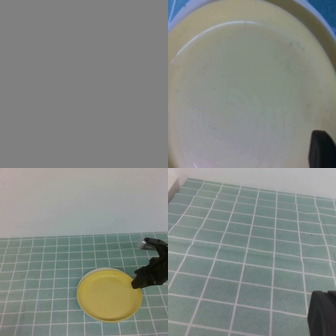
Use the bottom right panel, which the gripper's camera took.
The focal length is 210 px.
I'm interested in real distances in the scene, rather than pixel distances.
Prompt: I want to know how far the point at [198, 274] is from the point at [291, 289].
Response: 156 mm

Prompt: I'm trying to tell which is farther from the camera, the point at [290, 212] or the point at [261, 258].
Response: The point at [290, 212]

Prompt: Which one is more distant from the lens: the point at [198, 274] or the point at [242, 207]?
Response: The point at [242, 207]

